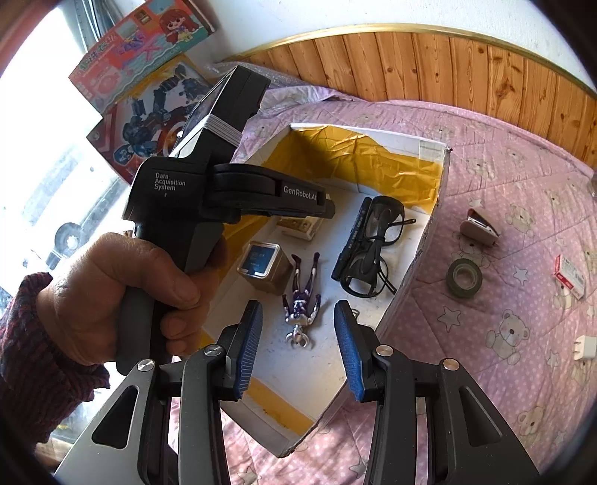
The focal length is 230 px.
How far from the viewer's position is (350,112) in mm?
506

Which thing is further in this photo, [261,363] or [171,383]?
[261,363]

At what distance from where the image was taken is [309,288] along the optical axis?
0.271 metres

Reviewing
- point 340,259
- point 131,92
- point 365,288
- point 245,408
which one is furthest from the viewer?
point 131,92

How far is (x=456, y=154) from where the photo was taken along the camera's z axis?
329mm

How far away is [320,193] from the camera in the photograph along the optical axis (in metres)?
0.149

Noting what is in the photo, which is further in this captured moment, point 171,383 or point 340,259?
point 340,259

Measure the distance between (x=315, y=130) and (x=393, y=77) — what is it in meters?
0.380

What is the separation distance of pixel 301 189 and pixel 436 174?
0.190 m

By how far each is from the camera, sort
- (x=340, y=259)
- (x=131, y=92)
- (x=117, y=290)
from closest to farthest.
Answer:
1. (x=117, y=290)
2. (x=340, y=259)
3. (x=131, y=92)

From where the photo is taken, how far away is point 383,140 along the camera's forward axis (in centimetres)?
23.8

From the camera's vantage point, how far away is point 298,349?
9.69 inches

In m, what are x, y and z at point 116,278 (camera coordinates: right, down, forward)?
(-0.097, 0.017, 0.096)

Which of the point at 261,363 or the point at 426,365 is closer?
the point at 426,365

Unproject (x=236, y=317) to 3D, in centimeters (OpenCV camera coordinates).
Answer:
(-7.9, 9.5, 29.5)

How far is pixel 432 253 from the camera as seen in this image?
254mm

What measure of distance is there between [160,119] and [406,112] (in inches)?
28.65

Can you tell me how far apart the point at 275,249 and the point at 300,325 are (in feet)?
0.309

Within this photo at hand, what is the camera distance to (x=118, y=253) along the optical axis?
0.305 ft

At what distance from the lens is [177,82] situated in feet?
1.806

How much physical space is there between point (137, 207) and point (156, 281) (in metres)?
0.038

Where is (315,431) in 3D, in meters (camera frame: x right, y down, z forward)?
(0.021, 0.193, 0.184)

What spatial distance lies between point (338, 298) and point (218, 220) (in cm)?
18.9
